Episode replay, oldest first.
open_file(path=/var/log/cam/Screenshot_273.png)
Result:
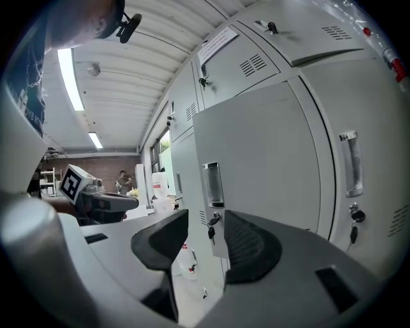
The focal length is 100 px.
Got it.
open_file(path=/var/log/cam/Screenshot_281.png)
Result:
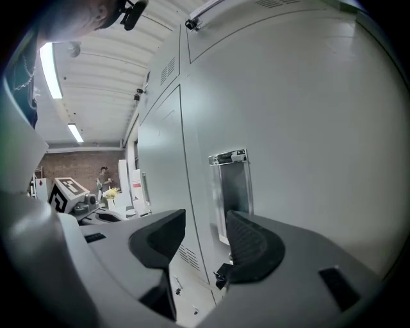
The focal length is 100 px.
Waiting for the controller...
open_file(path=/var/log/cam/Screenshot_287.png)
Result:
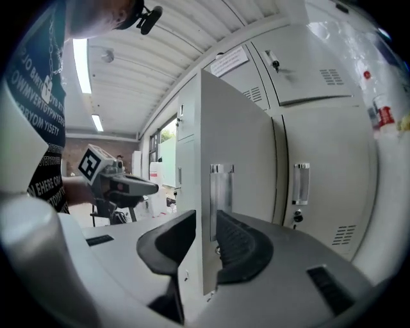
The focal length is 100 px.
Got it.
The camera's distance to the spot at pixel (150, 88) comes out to 1662 mm.
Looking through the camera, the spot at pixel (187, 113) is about 577 mm away.
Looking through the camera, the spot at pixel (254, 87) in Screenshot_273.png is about 198 mm away.
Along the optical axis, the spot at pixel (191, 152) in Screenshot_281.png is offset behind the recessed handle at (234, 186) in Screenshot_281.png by 38 mm.
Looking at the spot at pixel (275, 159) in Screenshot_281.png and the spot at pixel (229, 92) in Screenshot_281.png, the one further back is the spot at pixel (229, 92) in Screenshot_281.png.
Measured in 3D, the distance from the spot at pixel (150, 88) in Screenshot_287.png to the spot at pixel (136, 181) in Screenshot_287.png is 2500 mm.
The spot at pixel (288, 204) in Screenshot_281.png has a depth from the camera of 62 mm.
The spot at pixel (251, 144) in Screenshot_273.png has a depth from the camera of 184 mm.
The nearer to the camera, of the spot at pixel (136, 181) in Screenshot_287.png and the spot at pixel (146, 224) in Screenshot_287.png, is the spot at pixel (146, 224) in Screenshot_287.png.
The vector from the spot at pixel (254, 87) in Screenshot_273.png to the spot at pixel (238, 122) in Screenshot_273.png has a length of 120 mm.
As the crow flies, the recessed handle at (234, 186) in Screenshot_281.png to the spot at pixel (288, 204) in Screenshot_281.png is 52 mm.
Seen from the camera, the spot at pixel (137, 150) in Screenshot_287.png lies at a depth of 4331 mm.
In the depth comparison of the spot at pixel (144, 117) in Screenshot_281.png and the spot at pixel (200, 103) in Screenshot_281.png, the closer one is the spot at pixel (200, 103) in Screenshot_281.png.
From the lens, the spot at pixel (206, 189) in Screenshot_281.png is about 117 mm away.
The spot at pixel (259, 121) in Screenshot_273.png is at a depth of 175 mm.
